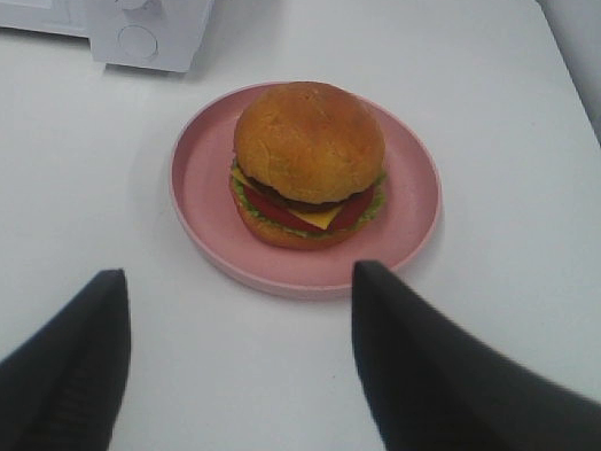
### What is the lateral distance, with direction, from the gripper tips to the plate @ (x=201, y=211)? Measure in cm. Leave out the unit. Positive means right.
-1.9

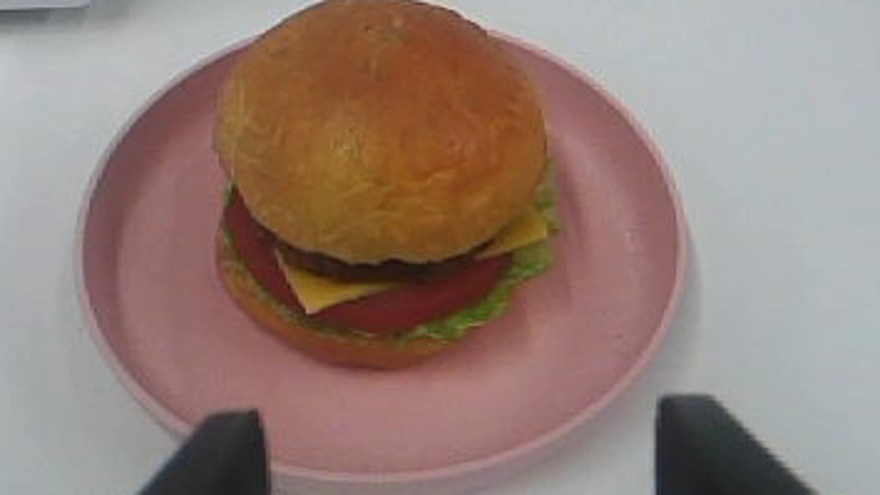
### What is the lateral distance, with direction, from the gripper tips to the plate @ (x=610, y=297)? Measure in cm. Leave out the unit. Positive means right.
6.3

